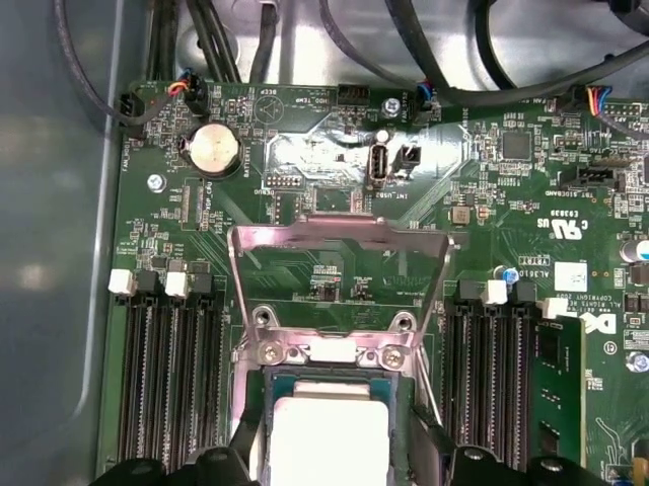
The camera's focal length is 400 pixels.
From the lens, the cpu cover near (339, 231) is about 15.8cm away.
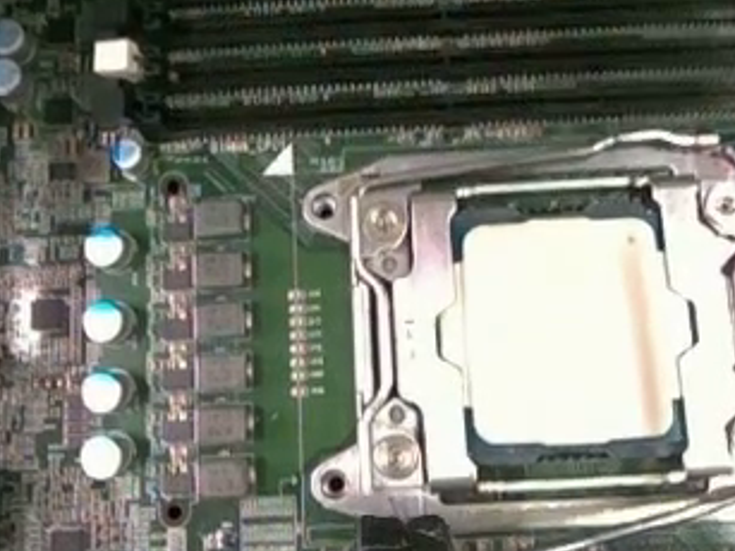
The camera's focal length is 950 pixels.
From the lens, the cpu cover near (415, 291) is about 19.1cm away.
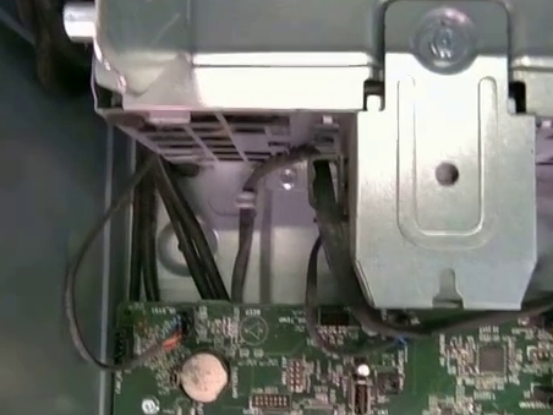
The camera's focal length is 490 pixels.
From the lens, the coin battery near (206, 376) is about 20.1cm away.
